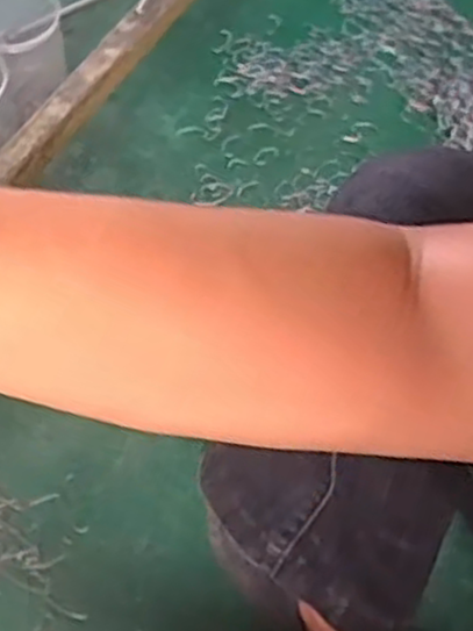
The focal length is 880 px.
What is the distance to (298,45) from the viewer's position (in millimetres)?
1067

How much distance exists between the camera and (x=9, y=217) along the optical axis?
0.696ft

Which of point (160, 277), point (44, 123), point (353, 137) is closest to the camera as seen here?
point (160, 277)

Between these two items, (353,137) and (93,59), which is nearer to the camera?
(93,59)

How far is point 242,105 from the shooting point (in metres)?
1.019

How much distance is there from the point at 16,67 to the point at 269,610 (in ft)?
2.028

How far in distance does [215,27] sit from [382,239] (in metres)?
0.860

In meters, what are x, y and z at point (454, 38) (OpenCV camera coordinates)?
(0.278, -0.352, 1.091)

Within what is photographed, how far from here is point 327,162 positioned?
3.198ft

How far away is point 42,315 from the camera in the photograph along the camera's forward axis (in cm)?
22.0

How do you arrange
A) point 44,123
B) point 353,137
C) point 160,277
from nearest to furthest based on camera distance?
point 160,277, point 44,123, point 353,137

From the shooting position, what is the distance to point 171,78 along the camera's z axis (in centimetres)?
104.1

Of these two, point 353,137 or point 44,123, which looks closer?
point 44,123

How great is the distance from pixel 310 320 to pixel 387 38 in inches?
35.57

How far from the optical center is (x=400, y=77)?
1051mm

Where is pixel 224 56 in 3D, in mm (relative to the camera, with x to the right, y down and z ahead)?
(-14, -321, 1059)

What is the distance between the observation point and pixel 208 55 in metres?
1.061

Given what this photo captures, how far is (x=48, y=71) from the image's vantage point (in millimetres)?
972

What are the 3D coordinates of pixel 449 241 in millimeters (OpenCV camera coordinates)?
(71, -26, 296)

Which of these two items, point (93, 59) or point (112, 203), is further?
point (93, 59)

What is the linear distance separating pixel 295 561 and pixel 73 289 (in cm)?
45.7

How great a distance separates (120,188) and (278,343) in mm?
724

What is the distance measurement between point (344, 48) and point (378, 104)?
0.105 meters
